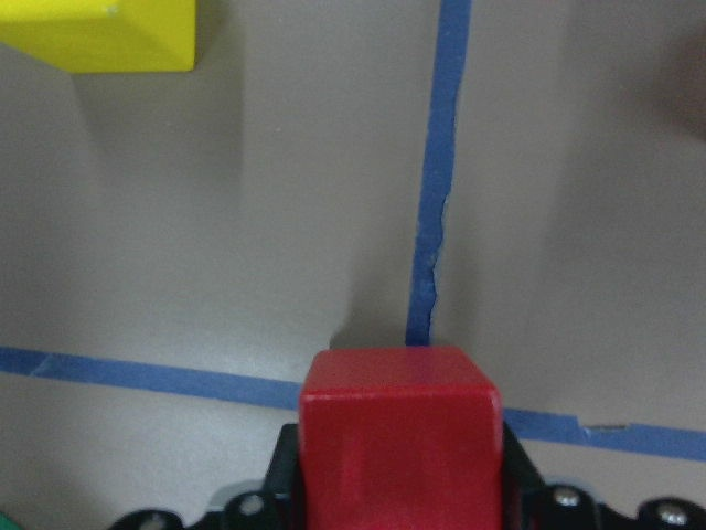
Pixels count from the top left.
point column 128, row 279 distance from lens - 185 mm.
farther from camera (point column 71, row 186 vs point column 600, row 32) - Point column 71, row 186.
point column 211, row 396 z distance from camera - 184 mm.
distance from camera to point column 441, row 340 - 173 mm.
